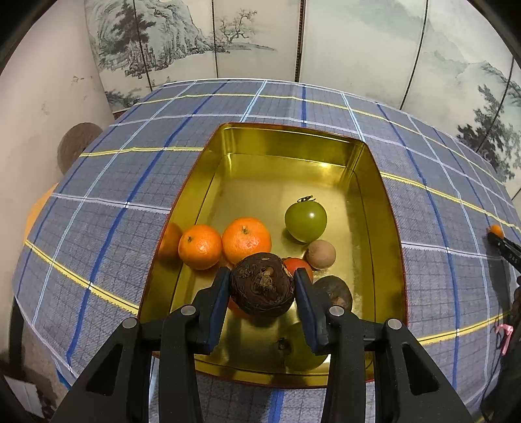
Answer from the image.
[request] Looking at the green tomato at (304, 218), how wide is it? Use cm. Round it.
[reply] 4 centimeters.
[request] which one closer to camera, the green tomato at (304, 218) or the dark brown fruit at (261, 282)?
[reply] The dark brown fruit.
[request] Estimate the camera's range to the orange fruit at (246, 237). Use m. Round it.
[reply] 0.15 meters.
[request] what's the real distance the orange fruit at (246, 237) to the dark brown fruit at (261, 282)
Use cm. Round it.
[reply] 6 centimeters.
